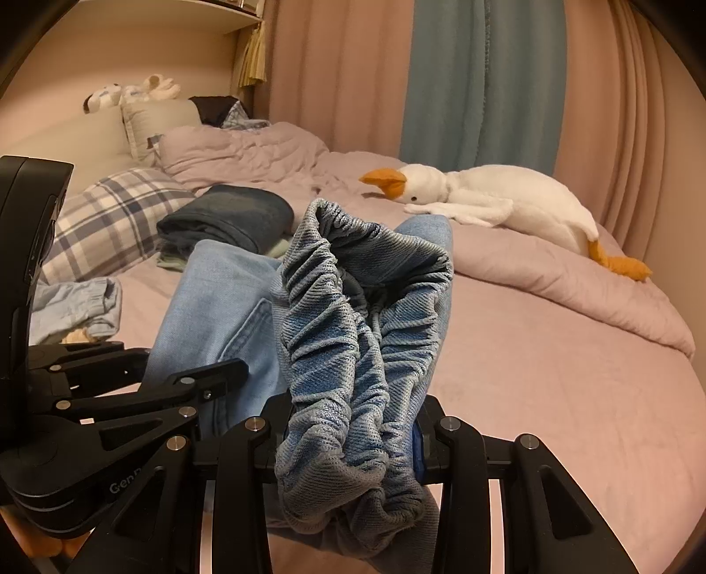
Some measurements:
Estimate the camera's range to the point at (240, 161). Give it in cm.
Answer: 76.7 cm
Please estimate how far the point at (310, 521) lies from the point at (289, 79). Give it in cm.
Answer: 162.3 cm
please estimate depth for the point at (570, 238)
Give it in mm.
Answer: 532 mm
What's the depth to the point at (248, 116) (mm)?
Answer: 1123 mm
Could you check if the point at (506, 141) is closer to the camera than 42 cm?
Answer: no
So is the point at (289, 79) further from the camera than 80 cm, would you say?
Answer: yes
